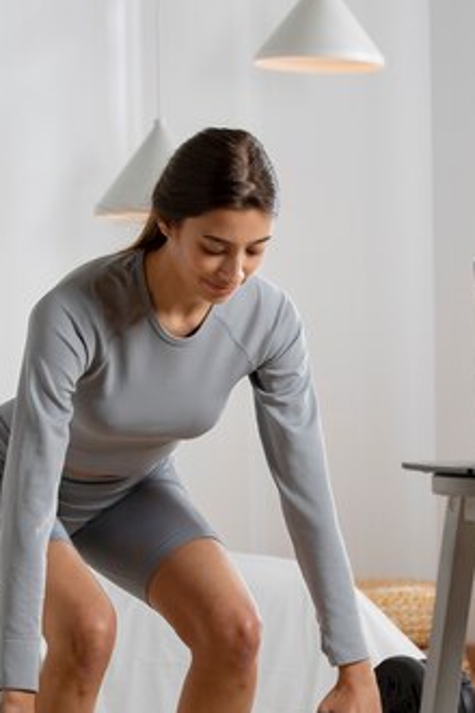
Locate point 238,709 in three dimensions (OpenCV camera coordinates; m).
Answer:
(0.00, 0.56, 3.19)

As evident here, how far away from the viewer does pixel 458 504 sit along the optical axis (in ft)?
6.58

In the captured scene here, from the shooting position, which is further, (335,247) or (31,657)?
(335,247)

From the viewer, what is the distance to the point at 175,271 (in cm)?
295

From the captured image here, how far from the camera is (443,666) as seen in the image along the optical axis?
2011 mm

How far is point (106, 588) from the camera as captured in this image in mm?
3801

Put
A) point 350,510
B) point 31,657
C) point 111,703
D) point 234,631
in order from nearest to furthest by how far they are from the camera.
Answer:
1. point 31,657
2. point 234,631
3. point 111,703
4. point 350,510

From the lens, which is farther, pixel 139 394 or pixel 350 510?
pixel 350 510

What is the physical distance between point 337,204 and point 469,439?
2.82 feet

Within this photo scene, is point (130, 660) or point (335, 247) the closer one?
point (130, 660)

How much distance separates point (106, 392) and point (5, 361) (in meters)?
3.13

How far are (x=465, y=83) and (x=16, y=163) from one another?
1.47 meters

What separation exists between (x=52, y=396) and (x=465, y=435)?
3777mm

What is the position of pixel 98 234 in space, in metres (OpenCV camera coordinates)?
(-0.42, -0.37, 6.16)

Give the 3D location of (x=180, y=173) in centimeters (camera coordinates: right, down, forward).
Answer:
(-8, -25, 283)

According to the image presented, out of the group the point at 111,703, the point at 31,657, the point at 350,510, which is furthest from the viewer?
the point at 350,510

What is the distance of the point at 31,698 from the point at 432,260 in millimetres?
4205

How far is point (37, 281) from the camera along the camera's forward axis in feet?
19.9

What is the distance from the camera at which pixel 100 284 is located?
2.95 meters

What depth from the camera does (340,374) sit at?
6.53 metres

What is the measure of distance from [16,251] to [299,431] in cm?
315

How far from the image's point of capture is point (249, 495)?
6410 millimetres

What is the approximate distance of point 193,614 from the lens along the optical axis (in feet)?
10.3
